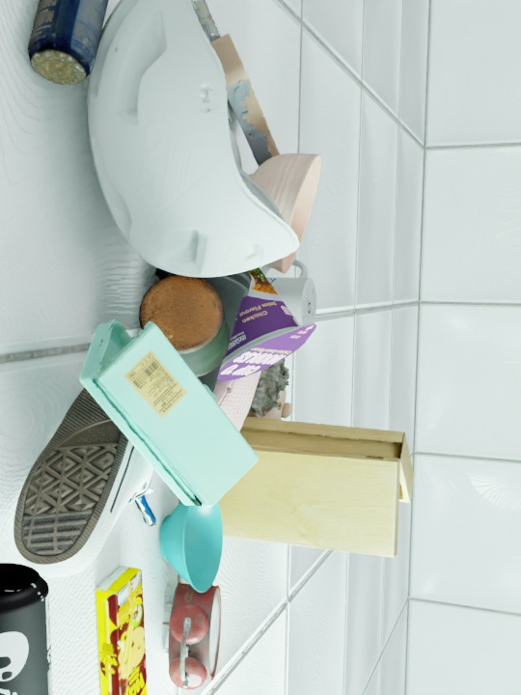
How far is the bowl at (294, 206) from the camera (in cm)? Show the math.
Edge pixels: (286, 153), (285, 272)
Physical size ≈ 14.5 cm
Size in the image = √((286 − 285)² + (272 − 153)²) = 119 px
Focal length ≈ 890 px
Distance = focal length × physical size ÷ size in the image = 890 × 14.5 ÷ 119 = 108.4 cm
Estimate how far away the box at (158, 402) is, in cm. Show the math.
Edge pixels: (96, 327), (231, 488)
Physical size ≈ 17.9 cm
Size in the image = √((231 − 96)² + (488 − 327)²) = 210 px
Distance = focal length × physical size ÷ size in the image = 890 × 17.9 ÷ 210 = 75.9 cm
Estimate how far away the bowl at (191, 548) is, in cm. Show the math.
Edge pixels: (196, 505), (196, 592)
Physical size ≈ 10.2 cm
Size in the image = 592 − 505 = 87 px
Distance = focal length × physical size ÷ size in the image = 890 × 10.2 ÷ 87 = 104.3 cm
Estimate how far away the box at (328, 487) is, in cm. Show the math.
Edge pixels: (240, 480), (411, 500)
Physical size ≈ 23.0 cm
Size in the image = √((411 − 240)² + (500 − 480)²) = 172 px
Distance = focal length × physical size ÷ size in the image = 890 × 23.0 ÷ 172 = 119.0 cm
